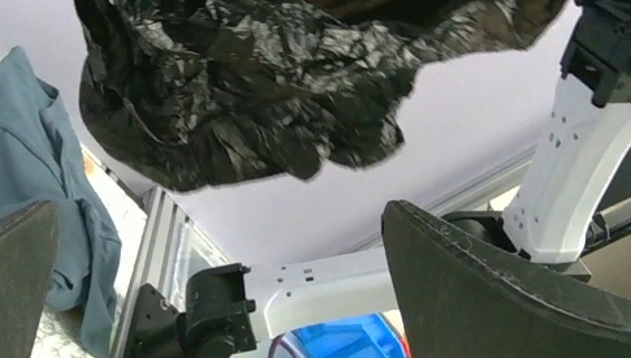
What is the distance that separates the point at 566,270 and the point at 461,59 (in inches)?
14.46

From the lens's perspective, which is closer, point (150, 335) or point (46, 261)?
point (46, 261)

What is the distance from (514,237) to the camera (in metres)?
0.567

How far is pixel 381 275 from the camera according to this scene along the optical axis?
563mm

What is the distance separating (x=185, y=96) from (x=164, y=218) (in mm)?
663

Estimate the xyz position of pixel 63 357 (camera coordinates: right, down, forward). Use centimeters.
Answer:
(-24.0, 17.0, 51.4)

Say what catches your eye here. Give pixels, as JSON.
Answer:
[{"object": "bag", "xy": [288, 12]}]

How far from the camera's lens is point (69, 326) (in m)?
0.542

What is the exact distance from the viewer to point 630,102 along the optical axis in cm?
45.6

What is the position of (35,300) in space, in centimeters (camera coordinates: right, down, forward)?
(-6.6, 2.9, 12.5)

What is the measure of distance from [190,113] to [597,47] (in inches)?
14.61

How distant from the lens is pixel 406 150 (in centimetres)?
88.5

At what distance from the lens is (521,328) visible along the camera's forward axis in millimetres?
88

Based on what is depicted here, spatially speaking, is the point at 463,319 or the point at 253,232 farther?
the point at 253,232

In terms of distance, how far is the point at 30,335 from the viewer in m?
0.122

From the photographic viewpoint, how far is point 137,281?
26.87 inches

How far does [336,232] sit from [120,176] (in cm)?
36.4

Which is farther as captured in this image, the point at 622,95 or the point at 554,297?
the point at 622,95
